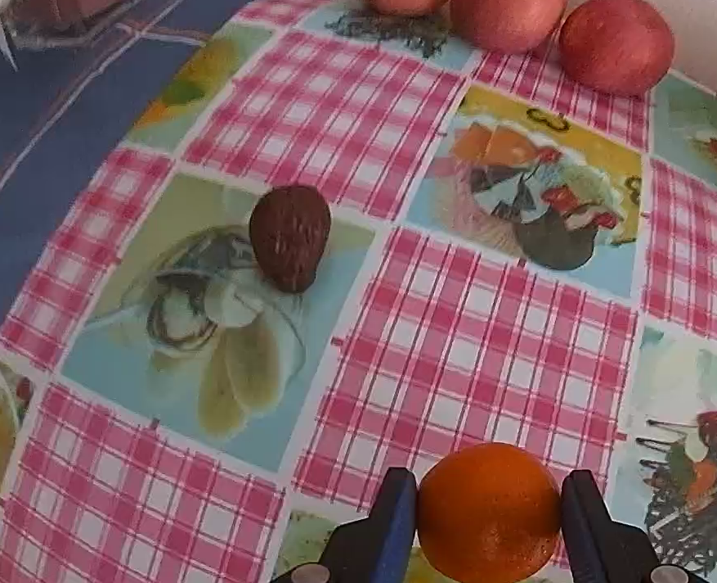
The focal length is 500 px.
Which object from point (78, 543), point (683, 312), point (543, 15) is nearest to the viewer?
point (78, 543)

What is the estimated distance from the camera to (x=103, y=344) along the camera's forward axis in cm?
19.9

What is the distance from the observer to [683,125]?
11.08 inches

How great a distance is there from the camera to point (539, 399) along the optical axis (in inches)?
7.43

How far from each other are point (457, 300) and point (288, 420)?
0.09m

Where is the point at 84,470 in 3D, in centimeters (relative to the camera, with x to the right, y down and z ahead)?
(-11.5, 6.6, 17.3)

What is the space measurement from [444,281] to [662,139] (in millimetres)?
193

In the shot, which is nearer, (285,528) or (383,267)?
(285,528)

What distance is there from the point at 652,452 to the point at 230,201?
22.1cm

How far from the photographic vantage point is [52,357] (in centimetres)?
19.5

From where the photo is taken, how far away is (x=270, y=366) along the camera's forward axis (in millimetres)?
195

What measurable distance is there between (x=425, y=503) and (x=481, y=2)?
0.28m

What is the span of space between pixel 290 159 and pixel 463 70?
12.5cm

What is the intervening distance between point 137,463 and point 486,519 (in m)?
0.14

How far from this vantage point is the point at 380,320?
204 mm

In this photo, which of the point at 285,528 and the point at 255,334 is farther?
the point at 255,334

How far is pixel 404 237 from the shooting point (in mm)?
221

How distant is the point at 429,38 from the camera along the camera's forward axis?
0.30 meters

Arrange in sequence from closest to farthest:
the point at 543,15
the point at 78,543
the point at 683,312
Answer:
the point at 78,543, the point at 683,312, the point at 543,15

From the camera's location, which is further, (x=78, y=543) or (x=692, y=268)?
(x=692, y=268)

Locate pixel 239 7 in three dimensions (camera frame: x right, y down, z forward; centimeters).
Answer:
(-9.7, -20.3, 31.7)

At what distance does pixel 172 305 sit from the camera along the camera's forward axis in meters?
0.21

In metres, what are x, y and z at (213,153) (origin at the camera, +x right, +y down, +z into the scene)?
(-0.076, -0.070, 0.245)
